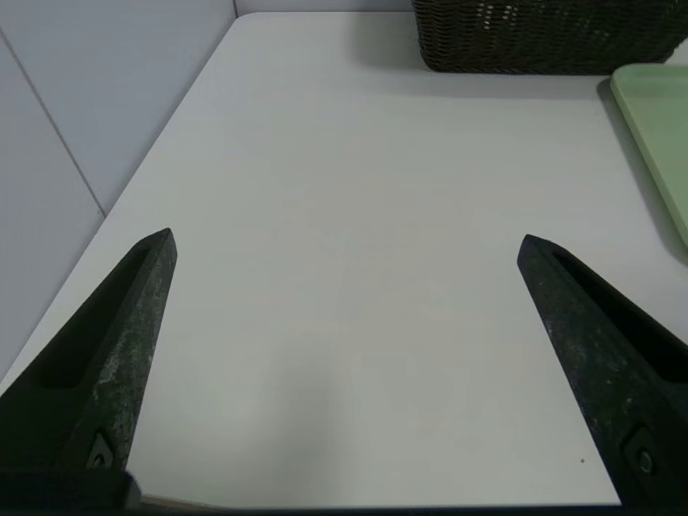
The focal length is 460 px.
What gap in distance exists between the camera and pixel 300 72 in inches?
20.25

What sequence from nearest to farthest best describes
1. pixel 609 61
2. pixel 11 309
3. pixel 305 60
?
1. pixel 11 309
2. pixel 609 61
3. pixel 305 60

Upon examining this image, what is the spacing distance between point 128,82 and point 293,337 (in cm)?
27.1

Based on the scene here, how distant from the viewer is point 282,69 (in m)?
0.525

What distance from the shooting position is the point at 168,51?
1.473 ft

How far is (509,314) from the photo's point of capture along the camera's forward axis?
29.0cm

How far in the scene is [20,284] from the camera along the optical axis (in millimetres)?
280

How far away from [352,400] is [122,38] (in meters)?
0.343

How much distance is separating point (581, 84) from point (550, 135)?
0.324 ft

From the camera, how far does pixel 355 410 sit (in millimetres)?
252

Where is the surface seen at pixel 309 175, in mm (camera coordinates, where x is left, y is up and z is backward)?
(30, 69, -391)

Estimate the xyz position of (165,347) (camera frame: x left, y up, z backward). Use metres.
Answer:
(0.112, -0.056, -0.282)

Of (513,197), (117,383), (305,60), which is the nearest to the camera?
(117,383)

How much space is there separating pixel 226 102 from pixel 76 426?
46.4cm

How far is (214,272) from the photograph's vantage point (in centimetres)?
32.2

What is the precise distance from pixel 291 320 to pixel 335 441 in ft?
0.267

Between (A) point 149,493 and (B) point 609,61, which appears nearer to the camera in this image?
(A) point 149,493

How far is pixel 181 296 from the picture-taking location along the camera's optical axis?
30.9 cm

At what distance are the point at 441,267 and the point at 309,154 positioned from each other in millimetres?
168

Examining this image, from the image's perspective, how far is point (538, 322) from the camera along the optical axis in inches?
11.23

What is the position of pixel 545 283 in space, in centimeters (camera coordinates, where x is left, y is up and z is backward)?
(-4.8, -0.6, -11.4)

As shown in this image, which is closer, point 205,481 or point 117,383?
point 117,383

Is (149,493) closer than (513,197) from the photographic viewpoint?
Yes
